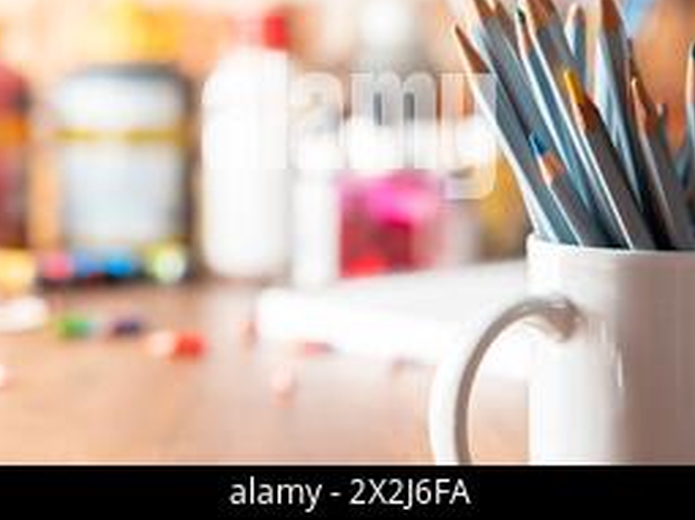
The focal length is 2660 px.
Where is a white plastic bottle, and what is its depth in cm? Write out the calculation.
Pixel: (249, 156)
Edges: (241, 279), (254, 17)
Span in pixels = sqrt((254 - 241)**2 + (279 - 17)**2) = 262 px
Physical span ~ 14.9 cm
Depth = focal length * physical span / span in pixels = 2660 * 14.9 / 262 = 151.3 cm
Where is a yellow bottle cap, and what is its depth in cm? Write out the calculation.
Pixel: (134, 31)
Edges: (94, 31), (178, 34)
Span in pixels = sqrt((178 - 94)**2 + (34 - 31)**2) = 84 px
Physical span ~ 4.8 cm
Depth = focal length * physical span / span in pixels = 2660 * 4.8 / 84 = 152.0 cm
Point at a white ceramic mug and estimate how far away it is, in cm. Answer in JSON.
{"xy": [644, 358], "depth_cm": 85.1}
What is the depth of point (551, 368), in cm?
86.6
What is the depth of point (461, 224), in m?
1.47
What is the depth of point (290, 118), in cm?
152.7
